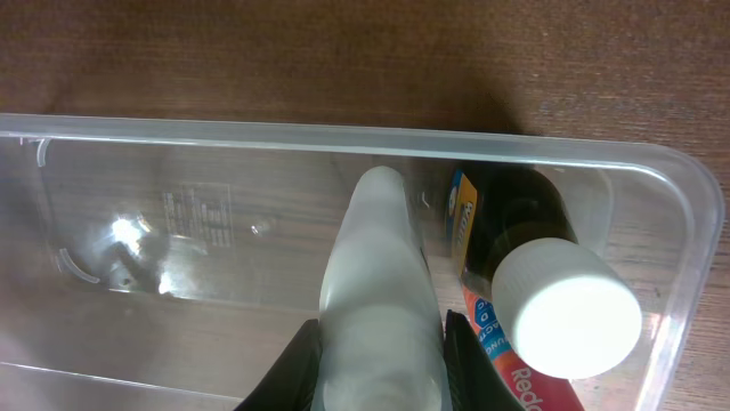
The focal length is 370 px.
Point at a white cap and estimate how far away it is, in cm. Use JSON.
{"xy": [566, 304], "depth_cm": 8.3}
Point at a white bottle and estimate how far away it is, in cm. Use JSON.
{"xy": [381, 364], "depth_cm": 7.4}
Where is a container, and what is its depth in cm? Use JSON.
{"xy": [176, 212], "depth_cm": 22.2}
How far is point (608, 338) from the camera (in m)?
0.084
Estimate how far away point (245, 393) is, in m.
0.260
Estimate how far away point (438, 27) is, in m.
0.174
